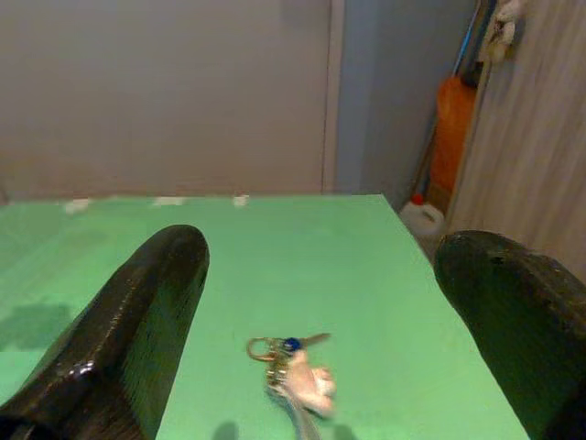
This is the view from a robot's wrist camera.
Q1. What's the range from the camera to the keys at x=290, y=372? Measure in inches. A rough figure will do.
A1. 11 inches

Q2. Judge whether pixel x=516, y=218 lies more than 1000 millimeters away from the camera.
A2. nope

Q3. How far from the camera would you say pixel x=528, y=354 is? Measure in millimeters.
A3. 71 millimeters

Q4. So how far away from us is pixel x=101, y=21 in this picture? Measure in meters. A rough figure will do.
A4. 0.83 meters

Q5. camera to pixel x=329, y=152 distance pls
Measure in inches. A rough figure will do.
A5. 41 inches

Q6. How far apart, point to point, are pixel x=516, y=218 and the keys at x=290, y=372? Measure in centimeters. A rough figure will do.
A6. 67 centimeters

